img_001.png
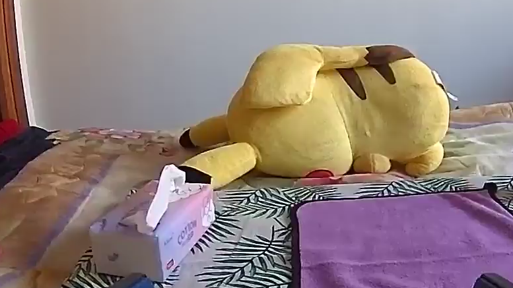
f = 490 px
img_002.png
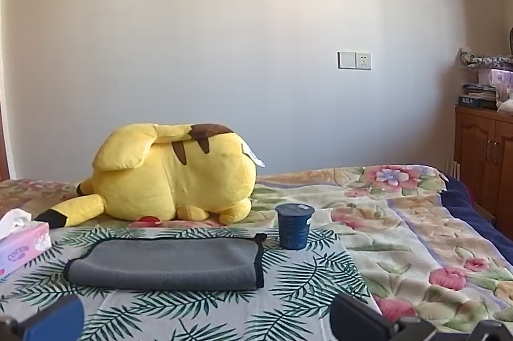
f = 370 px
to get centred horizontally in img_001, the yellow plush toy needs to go left.
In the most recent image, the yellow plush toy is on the left.
